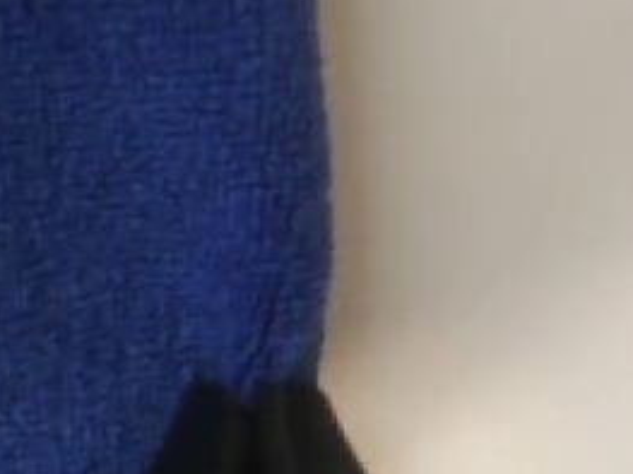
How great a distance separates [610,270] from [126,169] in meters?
0.061

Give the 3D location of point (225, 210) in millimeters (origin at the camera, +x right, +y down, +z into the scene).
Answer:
(-10, -3, 129)

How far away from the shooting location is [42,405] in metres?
0.131

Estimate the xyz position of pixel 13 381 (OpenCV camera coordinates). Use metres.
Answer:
(-0.034, 0.016, 0.130)

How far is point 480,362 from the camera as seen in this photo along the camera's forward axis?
149 mm

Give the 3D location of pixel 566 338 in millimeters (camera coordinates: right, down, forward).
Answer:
(31, 12, 150)

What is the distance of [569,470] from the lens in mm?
155

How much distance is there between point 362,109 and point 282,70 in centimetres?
1.5

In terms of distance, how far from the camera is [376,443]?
0.150 metres

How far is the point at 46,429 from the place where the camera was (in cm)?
13.2

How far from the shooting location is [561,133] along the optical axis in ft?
0.468

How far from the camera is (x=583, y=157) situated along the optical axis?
0.472ft

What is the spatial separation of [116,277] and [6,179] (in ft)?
0.053

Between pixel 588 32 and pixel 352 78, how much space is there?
0.093ft

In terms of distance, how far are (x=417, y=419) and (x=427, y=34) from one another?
0.048 meters

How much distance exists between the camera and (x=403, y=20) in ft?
0.446

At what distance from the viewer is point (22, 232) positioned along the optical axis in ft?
0.419

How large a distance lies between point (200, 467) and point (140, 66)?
1.87 inches
